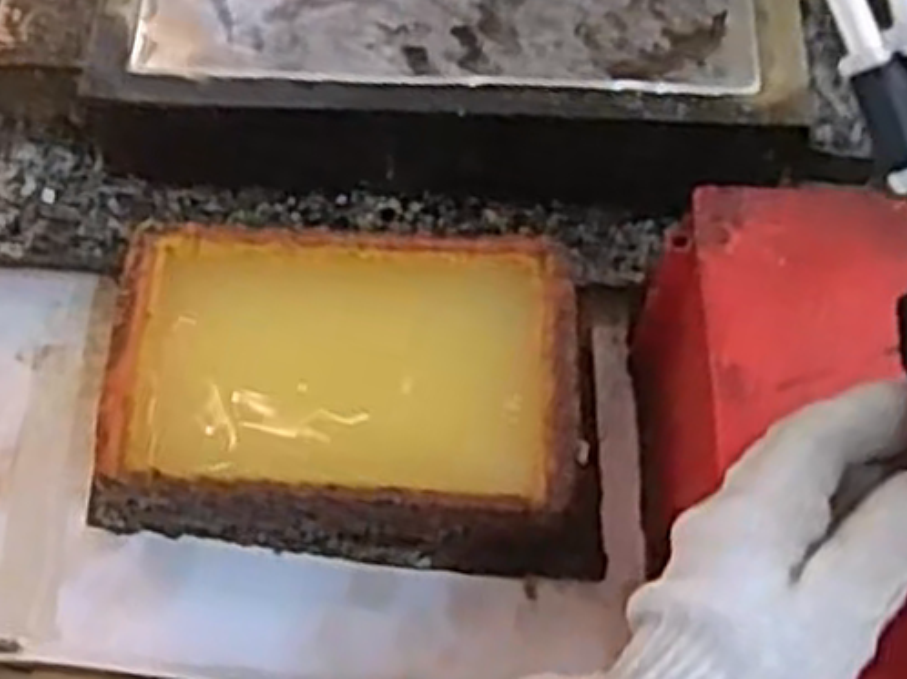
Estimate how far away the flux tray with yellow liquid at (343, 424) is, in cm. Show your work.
Edge pixels: (101, 389), (591, 408)
True size ~ 22.0 cm
Size in pixels = sqrt((591 - 101)**2 + (408 - 389)**2) = 490 px
Focal length ~ 1350 px
Distance from the camera = focal length * true size / size in pixels = 1350 * 22.0 / 490 = 60.6 cm
